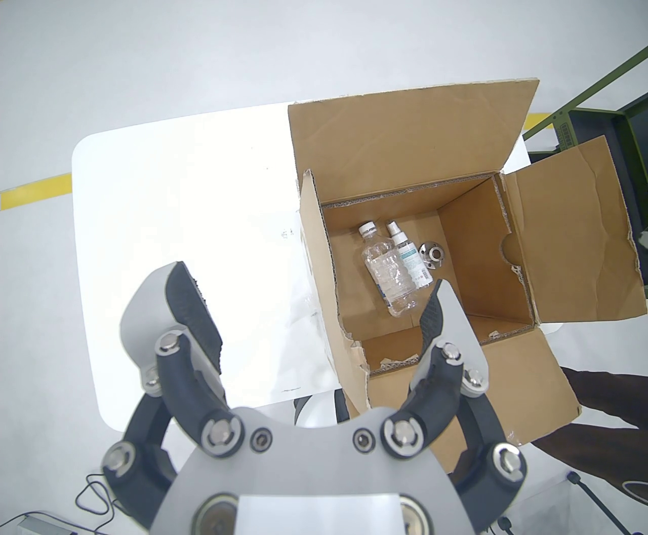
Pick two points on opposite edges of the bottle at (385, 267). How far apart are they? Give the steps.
True size ≈ 6.4 cm
Endpoints: (371, 275), (401, 259)
Apparent size = √((401 − 371)² + (275 − 259)²) = 34 px
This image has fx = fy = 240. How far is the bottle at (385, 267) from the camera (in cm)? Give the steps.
Distance from the camera = focal length × true size / apparent size = 240 × 6.4 / 34 = 45.2 cm
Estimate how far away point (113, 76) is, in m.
1.097
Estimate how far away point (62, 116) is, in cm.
105.6
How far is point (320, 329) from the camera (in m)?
0.473
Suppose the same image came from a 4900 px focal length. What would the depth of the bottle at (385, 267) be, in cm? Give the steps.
Distance from the camera = focal length × true size / apparent size = 4900 × 6.4 / 34 = 922.4 cm
